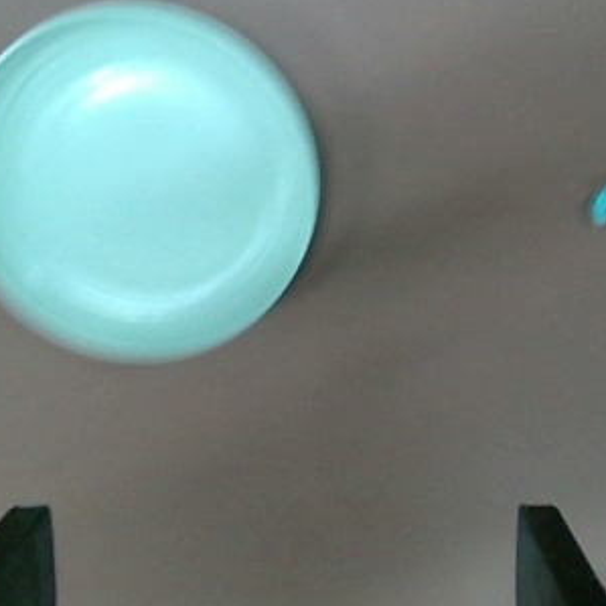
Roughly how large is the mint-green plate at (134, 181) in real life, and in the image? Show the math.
Real span ≈ 19.7 cm
Edge pixels: (5, 51), (264, 311)
Apparent span = √((264 − 5)² + (311 − 51)²) = 367 px
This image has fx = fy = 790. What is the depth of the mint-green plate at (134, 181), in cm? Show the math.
Distance = focal length × real span ÷ apparent span = 790 × 19.7 ÷ 367 = 42.4 cm
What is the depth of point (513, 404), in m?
0.50
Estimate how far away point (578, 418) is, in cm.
50.5
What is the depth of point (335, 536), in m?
0.52
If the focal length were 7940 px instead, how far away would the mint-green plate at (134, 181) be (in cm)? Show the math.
Distance = focal length × real span ÷ apparent span = 7940 × 19.7 ÷ 367 = 426.2 cm
